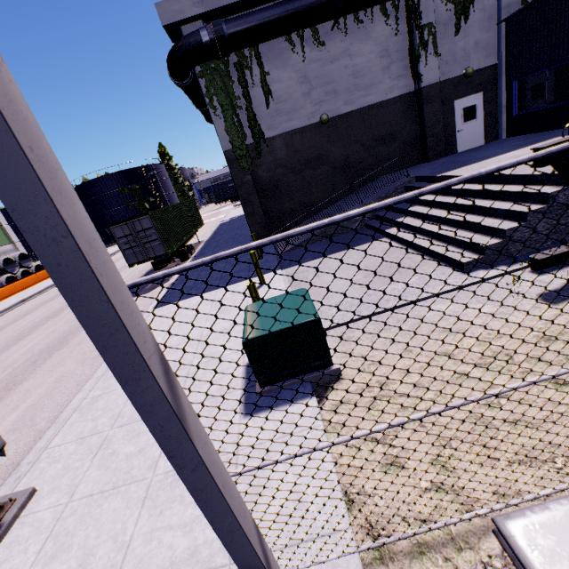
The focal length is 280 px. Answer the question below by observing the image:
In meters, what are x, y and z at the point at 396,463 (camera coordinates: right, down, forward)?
(1.31, 2.10, 3.34)

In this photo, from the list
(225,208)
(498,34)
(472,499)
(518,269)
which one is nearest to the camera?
(472,499)

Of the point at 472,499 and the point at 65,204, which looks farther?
the point at 472,499

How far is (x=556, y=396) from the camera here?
11.5 ft

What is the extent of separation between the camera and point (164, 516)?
11.2 feet

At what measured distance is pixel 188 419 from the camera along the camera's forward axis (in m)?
1.60

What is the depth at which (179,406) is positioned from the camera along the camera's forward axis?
1532mm

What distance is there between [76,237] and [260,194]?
14767 millimetres

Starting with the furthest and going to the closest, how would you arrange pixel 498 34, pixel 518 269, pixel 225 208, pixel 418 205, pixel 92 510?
pixel 225 208 → pixel 498 34 → pixel 418 205 → pixel 518 269 → pixel 92 510

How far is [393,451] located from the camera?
3.48 m

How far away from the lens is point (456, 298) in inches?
236

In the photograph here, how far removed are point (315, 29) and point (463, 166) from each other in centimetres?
913

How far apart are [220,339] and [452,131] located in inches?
622

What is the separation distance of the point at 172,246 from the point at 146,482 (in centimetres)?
1423

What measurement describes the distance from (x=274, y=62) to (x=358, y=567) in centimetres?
1672

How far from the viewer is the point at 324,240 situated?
12727 mm

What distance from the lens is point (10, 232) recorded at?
128 feet

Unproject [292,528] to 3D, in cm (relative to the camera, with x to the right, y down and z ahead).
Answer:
(9, 250, 292)

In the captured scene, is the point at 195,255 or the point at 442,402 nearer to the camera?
the point at 442,402

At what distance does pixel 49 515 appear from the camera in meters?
3.90

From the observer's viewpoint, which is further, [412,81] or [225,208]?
[225,208]

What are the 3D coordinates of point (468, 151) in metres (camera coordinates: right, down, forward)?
(9.25, -6.66, 14.26)

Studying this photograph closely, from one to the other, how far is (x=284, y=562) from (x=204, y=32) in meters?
15.6
